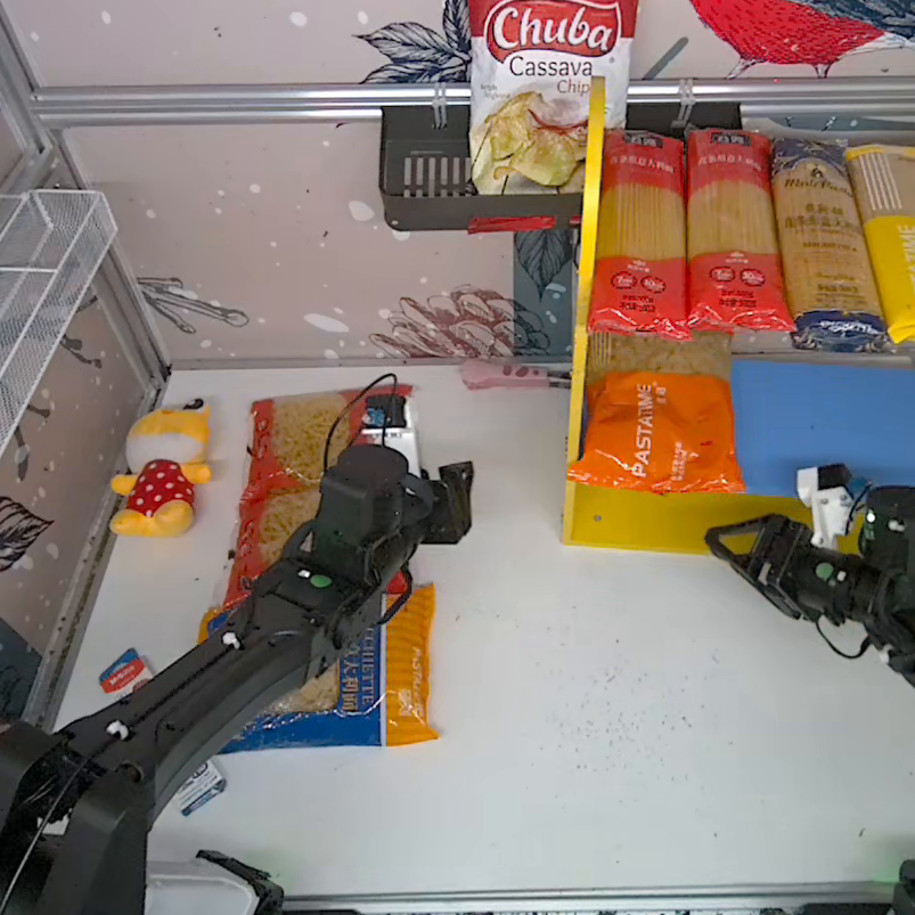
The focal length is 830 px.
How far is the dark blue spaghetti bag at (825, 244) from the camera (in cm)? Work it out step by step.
Edge pixels: (780, 251), (870, 236)
True size ≈ 8.5 cm
Size in pixels = √((870 - 780)² + (251 - 236)²) = 91 px
Distance = focal length · true size / size in pixels = 830 · 8.5 / 91 = 77.5 cm
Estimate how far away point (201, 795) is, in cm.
83.1
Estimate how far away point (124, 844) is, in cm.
41.8
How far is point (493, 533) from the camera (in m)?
1.049
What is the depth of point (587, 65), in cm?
85.2
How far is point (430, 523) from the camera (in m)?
0.759
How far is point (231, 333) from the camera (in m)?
1.241
